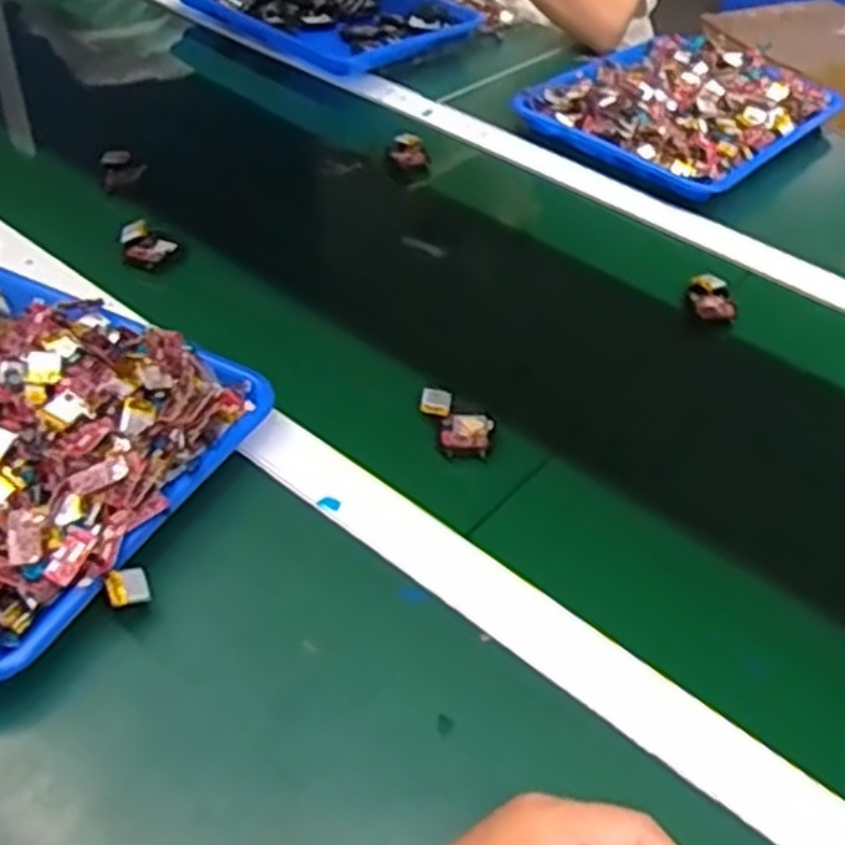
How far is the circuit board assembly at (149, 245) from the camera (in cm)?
76.0
